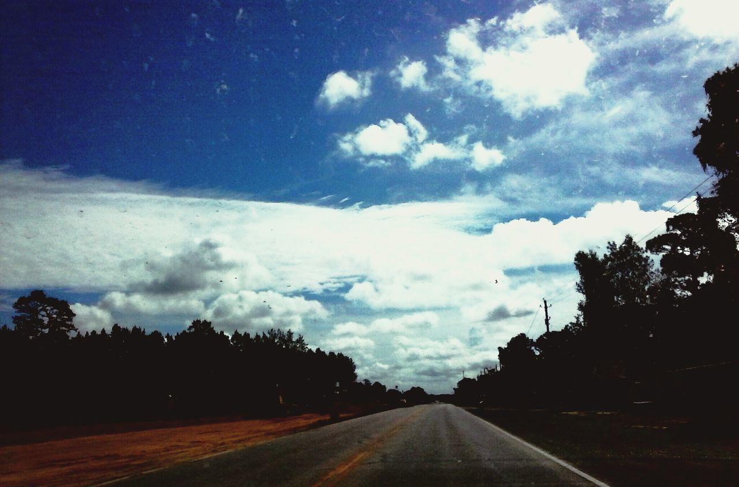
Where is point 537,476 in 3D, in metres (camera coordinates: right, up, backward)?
(3.19, -4.42, -10.47)

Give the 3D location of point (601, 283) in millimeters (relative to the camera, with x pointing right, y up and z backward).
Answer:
(24589, -4256, -58594)

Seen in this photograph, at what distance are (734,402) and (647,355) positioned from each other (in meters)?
33.3

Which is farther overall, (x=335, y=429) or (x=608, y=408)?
(x=608, y=408)

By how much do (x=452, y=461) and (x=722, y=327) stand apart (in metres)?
42.4

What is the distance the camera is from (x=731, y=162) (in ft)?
99.5

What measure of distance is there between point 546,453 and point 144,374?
57082 millimetres

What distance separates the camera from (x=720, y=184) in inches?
1218

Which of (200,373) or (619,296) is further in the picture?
(200,373)

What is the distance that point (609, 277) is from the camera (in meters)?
58.0

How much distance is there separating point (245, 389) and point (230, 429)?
148ft

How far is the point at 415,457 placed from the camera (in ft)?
48.3

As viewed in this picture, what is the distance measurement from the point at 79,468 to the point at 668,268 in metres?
47.9

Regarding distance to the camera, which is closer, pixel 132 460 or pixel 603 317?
pixel 132 460

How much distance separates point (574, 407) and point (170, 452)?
46.9 meters

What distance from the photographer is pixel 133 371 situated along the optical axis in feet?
201

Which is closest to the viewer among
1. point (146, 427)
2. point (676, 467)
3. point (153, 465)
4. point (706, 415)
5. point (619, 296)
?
point (676, 467)

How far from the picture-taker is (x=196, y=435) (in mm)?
31281

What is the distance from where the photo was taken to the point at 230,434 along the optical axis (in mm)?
30594

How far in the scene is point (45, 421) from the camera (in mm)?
49031

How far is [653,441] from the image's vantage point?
57.6 feet

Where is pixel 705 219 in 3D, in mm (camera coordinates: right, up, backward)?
(24293, 1734, -39969)

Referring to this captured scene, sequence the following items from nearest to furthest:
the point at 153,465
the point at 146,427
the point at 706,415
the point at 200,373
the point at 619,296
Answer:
the point at 153,465 < the point at 706,415 < the point at 146,427 < the point at 619,296 < the point at 200,373
